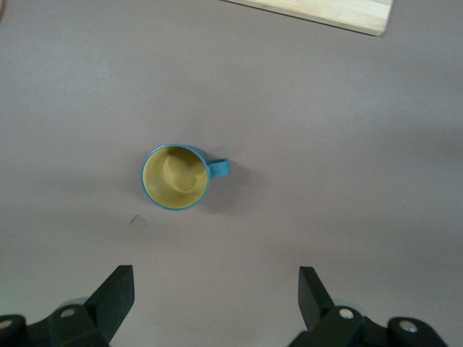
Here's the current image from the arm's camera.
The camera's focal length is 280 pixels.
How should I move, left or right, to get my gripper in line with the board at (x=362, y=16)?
right
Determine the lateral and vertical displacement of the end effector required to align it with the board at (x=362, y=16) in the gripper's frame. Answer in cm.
19.3 cm to the right and 26.9 cm up
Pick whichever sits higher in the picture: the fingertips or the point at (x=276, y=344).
the fingertips
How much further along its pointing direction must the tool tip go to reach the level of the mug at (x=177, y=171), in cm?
27.3 cm
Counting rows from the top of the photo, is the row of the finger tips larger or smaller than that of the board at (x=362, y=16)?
larger
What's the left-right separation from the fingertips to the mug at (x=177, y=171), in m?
0.077 m to the left
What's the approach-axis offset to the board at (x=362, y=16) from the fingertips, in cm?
25.5 cm
